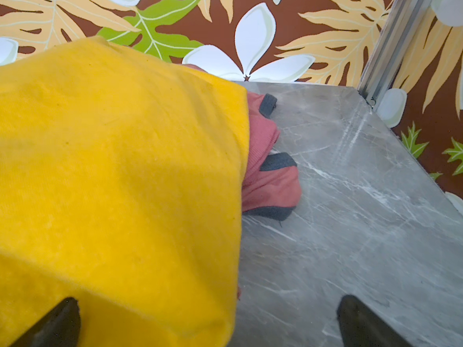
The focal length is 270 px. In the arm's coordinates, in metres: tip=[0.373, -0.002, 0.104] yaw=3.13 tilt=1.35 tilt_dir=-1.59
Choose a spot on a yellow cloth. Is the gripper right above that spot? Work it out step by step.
Yellow cloth: at (33, 170)
Going straight down, the gripper lands at: (204, 311)
Offset right in the picture ~ -0.061 m
Offset up in the picture ~ 0.029 m
Picture right, in the arm's axes = (cos(yaw), sin(yaw)) = (cos(3.13), sin(3.13)) = (-1.000, 0.012)
Picture up, in the arm's axes = (-sin(yaw), cos(yaw)) = (-0.012, -1.000)
Move = offset right * picture right + offset up * picture up = -0.061 * (-1.000, 0.012) + 0.029 * (-0.012, -1.000) = (0.061, -0.030) m
Target = tip + move = (0.373, -0.002) + (0.061, -0.030) = (0.434, -0.032) m
Distance to move = sqrt(0.061**2 + (-0.030)**2) = 0.068 m
Lined up (within 0.02 m)? 0.068 >= 0.02, so no
